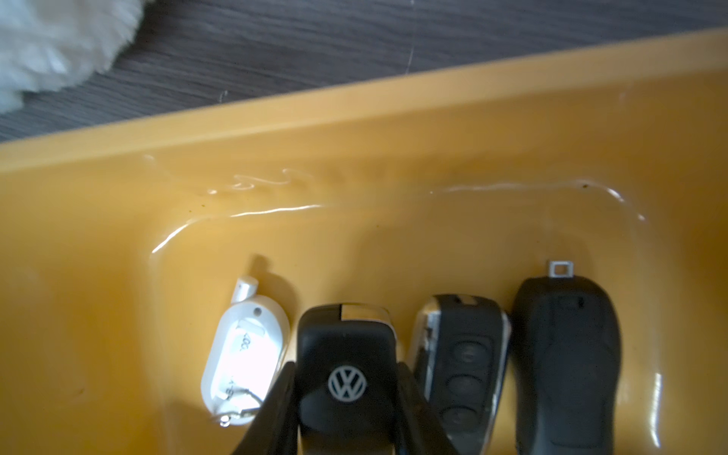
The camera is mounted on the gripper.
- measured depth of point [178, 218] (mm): 116
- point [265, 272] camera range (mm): 115
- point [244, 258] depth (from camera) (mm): 116
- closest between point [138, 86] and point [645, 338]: point [645, 338]
